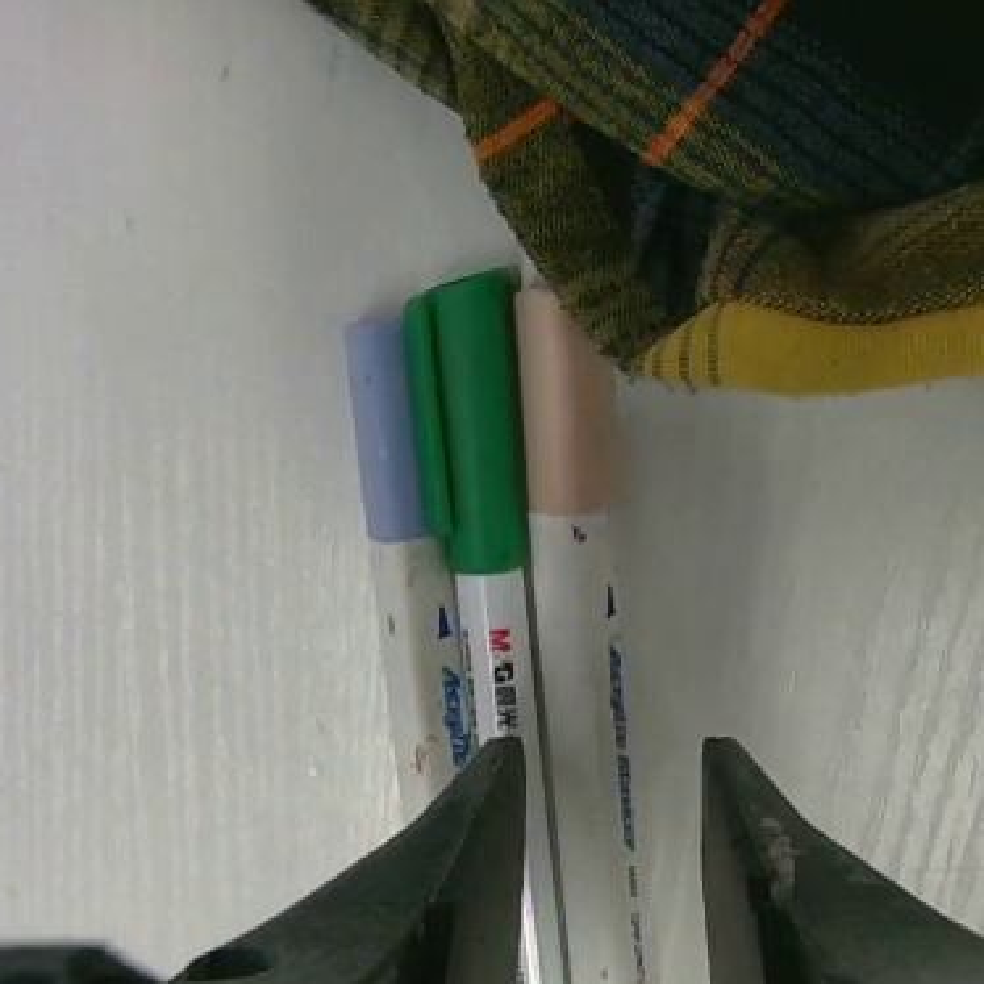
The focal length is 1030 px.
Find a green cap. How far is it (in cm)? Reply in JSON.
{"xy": [461, 338], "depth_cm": 13.8}
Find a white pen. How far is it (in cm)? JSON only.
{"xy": [409, 561], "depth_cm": 14.7}
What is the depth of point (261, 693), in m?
0.164
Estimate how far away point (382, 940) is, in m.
0.080
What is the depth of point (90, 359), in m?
0.152
